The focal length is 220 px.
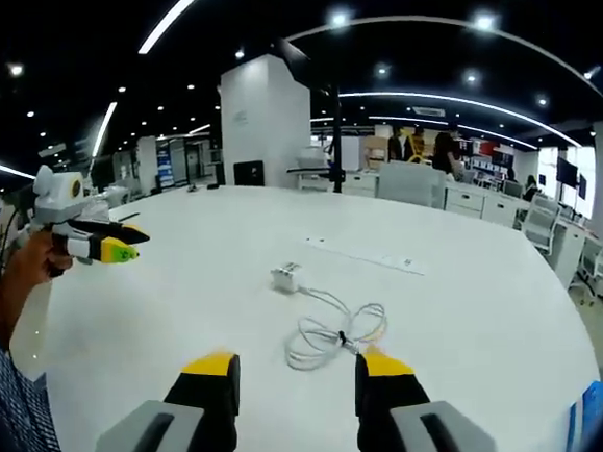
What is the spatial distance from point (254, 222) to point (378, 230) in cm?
35.9

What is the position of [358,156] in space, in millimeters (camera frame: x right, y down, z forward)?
(629, -771, 2293)

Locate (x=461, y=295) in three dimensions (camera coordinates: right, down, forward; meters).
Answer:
(0.265, 0.106, 0.278)

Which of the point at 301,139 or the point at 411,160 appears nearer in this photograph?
the point at 411,160

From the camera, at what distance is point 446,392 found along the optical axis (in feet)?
0.440

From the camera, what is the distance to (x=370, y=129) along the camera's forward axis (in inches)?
213.99

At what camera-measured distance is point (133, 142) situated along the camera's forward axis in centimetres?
480.3

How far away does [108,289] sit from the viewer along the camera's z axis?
298 millimetres

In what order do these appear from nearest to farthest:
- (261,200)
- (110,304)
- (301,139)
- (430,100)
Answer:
(110,304), (261,200), (301,139), (430,100)

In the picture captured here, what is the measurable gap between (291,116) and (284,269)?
9.979ft

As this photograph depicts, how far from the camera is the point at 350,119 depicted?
543.6cm

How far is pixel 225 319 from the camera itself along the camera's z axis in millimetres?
259

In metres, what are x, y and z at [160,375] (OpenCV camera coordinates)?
(-0.151, 0.156, 0.158)

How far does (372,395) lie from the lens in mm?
61

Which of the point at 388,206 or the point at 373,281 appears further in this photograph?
the point at 388,206

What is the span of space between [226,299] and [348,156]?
2.302m

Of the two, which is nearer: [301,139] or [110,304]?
[110,304]

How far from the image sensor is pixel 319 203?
86.3cm

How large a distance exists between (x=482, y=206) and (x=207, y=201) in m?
2.306

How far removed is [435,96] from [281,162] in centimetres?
377.7

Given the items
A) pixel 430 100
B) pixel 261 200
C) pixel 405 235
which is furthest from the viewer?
pixel 430 100

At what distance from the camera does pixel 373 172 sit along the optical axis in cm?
226.6

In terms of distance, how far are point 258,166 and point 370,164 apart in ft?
5.094
